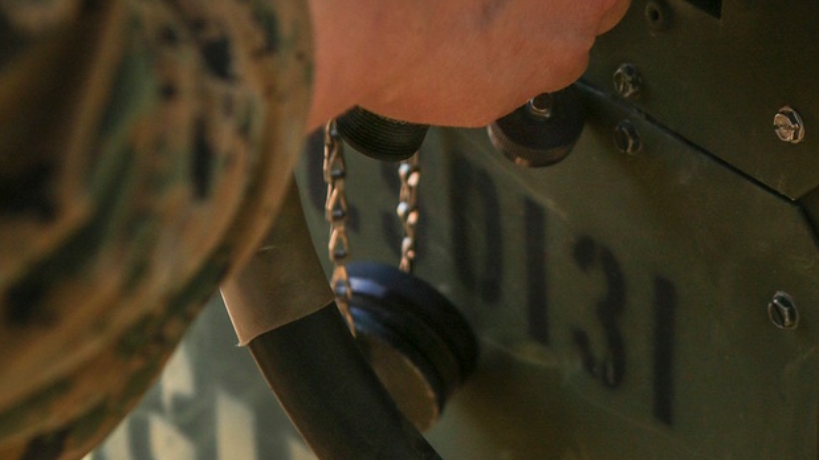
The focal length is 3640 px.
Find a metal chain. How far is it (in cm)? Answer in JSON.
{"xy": [337, 219], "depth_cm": 111.4}
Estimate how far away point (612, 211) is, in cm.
109.8
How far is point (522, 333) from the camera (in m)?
1.154
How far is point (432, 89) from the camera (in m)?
0.931
